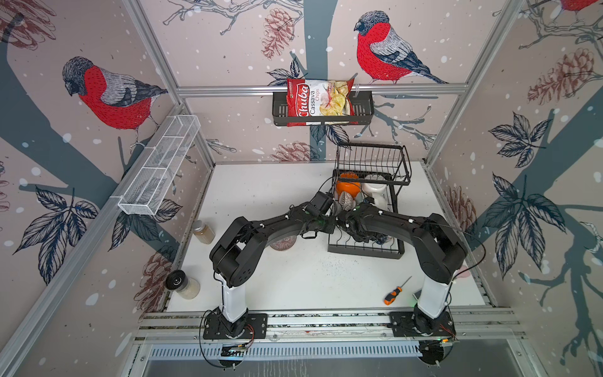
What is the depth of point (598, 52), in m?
0.520
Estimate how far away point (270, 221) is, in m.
0.575
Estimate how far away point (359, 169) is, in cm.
114.6
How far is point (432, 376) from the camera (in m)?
0.665
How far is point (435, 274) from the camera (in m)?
0.504
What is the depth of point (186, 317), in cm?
77.8
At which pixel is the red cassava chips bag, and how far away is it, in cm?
(304, 97), 88.2 cm
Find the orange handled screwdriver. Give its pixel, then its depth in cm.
(391, 298), 79.0 cm
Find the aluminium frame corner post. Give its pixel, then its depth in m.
(133, 8), 0.714 m
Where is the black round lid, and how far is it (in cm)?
(176, 275), 74.2 cm
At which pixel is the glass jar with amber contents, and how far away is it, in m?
(202, 232), 0.882 m
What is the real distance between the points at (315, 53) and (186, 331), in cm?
107.6
